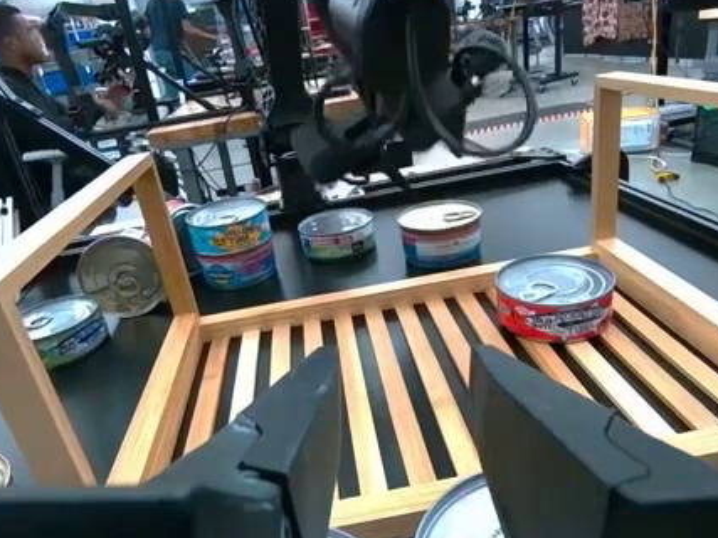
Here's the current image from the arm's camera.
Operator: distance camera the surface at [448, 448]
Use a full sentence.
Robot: Seen from the camera, the surface at [448, 448] lies at a depth of 12.7 in.
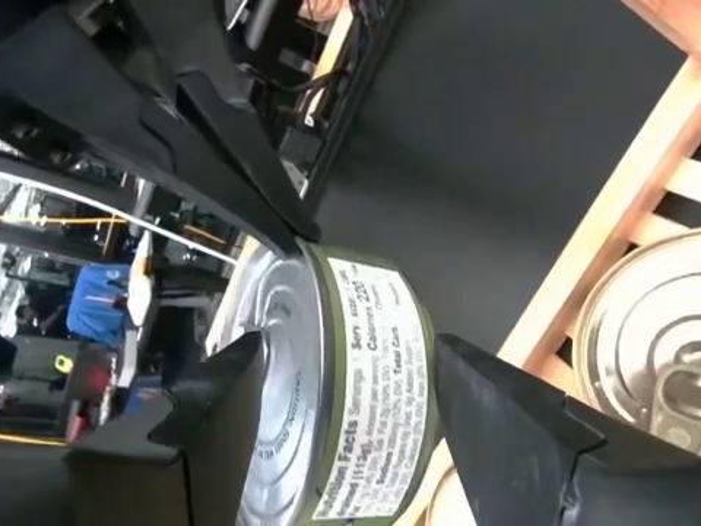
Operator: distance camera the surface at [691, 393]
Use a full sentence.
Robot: Seen from the camera, the surface at [691, 393] lies at a depth of 6.4 in.
